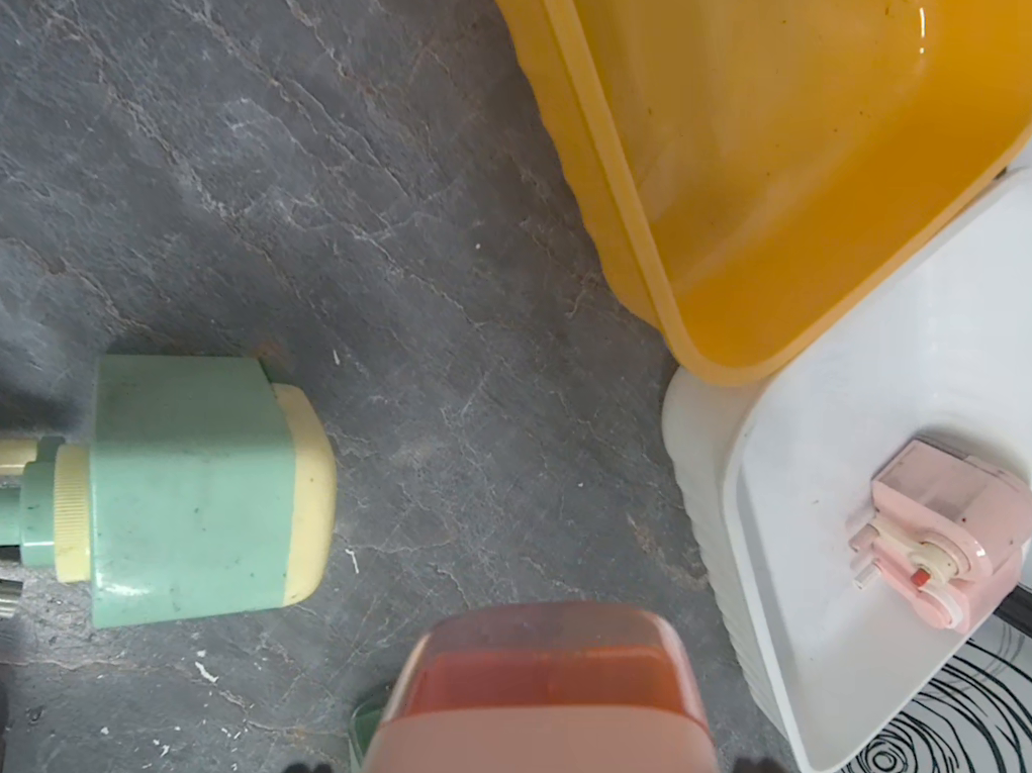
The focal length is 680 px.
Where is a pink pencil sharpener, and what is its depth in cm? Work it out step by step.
Pixel: (946, 533)
Opposite edges: (915, 609), (973, 457)
Span in the image = sqrt((973 - 915)**2 + (609 - 457)**2) = 163 px
Physical span ~ 11.2 cm
Depth = focal length * physical span / span in the image = 680 * 11.2 / 163 = 46.7 cm
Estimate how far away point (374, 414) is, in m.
0.286
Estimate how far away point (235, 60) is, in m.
0.215
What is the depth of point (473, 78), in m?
0.255
